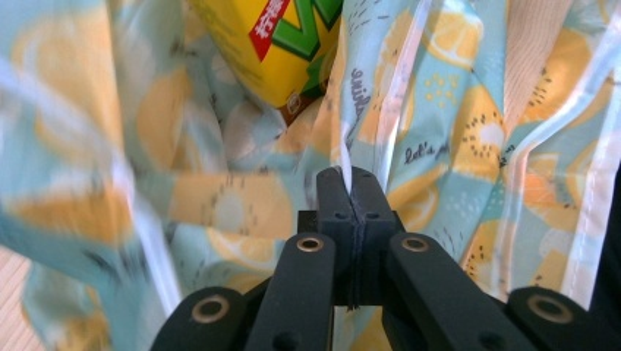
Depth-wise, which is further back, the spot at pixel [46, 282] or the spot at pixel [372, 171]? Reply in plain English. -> Of the two, the spot at pixel [46, 282] and the spot at pixel [372, 171], the farther is the spot at pixel [46, 282].
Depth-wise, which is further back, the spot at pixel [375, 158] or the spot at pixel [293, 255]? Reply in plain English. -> Of the two, the spot at pixel [375, 158] and the spot at pixel [293, 255], the farther is the spot at pixel [375, 158].
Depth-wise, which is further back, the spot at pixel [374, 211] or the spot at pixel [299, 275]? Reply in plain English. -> Of the two, the spot at pixel [374, 211] and the spot at pixel [299, 275], the farther is the spot at pixel [374, 211].
